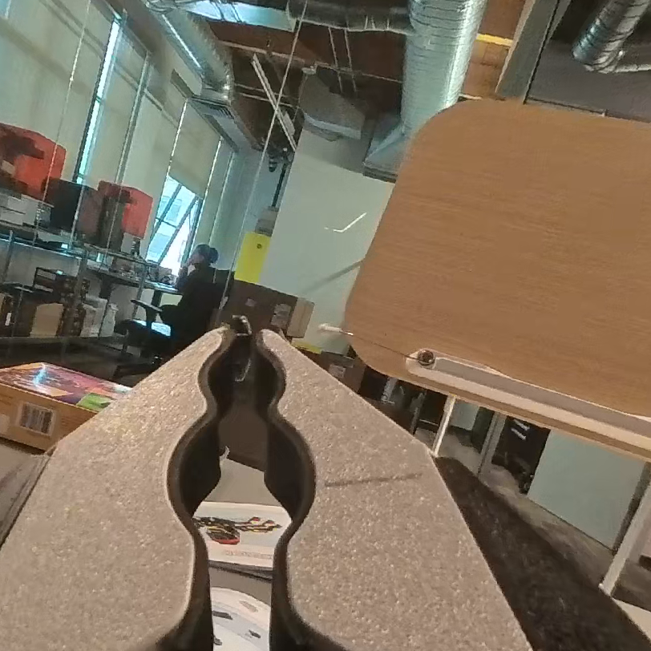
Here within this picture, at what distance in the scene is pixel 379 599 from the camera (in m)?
0.073

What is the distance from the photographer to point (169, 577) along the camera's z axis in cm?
7.3

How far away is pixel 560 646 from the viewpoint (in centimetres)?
6.9

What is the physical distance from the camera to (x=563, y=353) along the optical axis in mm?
474

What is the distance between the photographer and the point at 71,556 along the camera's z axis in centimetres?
7.4
